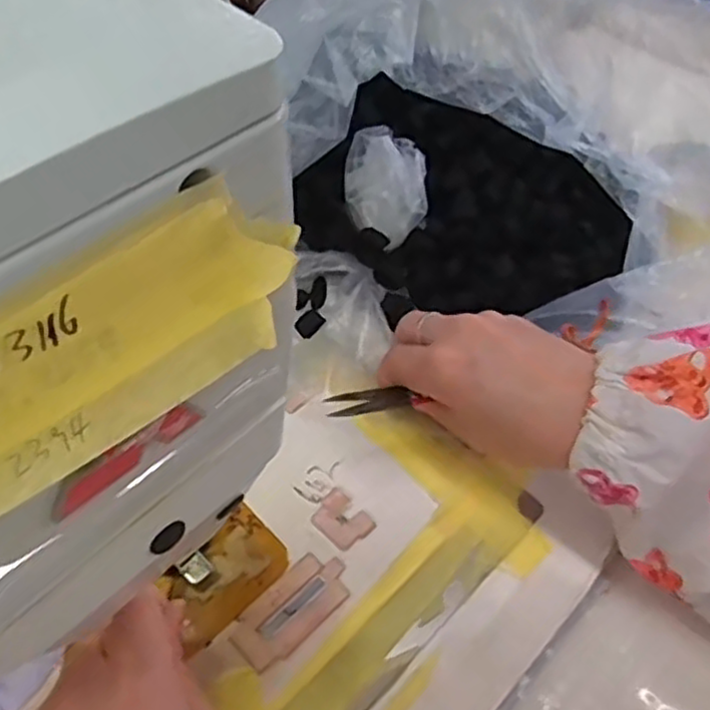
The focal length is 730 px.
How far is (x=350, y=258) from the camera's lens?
414 millimetres

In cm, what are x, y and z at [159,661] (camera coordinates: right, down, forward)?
(-6.5, 10.3, 24.3)

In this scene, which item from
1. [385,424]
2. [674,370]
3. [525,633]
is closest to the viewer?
[674,370]

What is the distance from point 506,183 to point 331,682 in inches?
11.25

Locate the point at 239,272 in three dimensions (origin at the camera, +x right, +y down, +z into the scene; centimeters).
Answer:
(-2.2, -1.6, 14.0)

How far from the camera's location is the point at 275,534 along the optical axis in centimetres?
34.1

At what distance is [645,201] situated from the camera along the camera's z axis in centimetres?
42.8

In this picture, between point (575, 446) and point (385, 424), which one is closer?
point (575, 446)

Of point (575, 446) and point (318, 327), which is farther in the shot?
point (318, 327)

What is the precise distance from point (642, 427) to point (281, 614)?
6.67 inches

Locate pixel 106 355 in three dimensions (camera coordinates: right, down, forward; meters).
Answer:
(-0.044, 0.000, 0.129)

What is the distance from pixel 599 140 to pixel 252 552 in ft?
0.972

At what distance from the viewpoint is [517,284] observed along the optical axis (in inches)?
15.84

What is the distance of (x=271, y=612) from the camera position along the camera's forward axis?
0.316m

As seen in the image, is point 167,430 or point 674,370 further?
point 674,370

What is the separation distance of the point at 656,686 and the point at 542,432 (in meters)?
0.120

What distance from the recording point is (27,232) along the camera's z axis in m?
0.109

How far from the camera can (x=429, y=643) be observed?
308mm

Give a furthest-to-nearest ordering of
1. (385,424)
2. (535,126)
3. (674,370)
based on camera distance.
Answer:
(535,126) → (385,424) → (674,370)

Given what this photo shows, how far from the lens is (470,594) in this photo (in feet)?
1.061

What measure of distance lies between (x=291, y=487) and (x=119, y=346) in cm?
23.5

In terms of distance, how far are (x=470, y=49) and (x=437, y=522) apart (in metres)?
0.266

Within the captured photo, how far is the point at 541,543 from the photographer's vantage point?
1.111 ft
